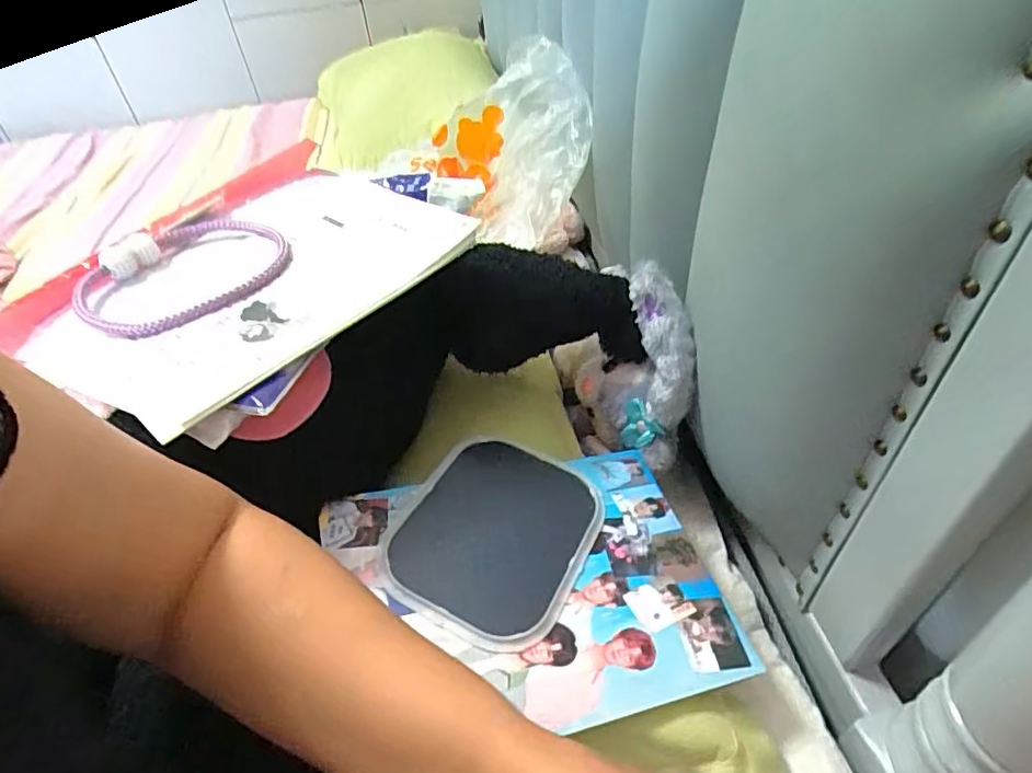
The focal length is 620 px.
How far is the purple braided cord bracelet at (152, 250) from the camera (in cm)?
50.3
